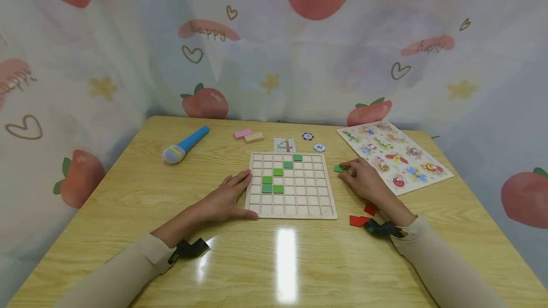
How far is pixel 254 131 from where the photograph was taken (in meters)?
0.662

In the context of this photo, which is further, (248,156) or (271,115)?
(271,115)

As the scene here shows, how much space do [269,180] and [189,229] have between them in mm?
230

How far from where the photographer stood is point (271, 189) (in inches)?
20.29

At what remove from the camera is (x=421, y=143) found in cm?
67.2

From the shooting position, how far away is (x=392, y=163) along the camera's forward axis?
0.600 metres

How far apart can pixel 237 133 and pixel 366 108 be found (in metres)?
0.449

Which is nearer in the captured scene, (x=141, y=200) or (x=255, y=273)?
(x=255, y=273)

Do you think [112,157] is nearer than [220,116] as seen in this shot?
Yes

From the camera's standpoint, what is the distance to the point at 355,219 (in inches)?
18.67

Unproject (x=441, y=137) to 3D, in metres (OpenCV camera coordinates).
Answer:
(0.618, -0.065, 0.729)

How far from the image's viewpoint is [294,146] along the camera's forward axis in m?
0.631

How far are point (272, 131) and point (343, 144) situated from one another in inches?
9.36

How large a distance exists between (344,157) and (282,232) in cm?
32.2

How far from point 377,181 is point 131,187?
23.83 inches

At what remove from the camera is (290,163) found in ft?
1.903

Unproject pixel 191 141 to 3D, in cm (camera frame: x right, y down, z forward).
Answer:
(-24.9, -4.1, 60.9)

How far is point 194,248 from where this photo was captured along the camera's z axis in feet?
1.273

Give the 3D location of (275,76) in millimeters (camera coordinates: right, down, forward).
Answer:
(7, -250, 580)

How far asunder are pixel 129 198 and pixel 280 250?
0.379m

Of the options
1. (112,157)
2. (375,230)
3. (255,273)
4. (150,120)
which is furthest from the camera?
(150,120)

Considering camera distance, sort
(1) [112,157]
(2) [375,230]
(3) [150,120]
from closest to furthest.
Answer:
(2) [375,230] → (1) [112,157] → (3) [150,120]

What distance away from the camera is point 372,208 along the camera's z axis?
501mm
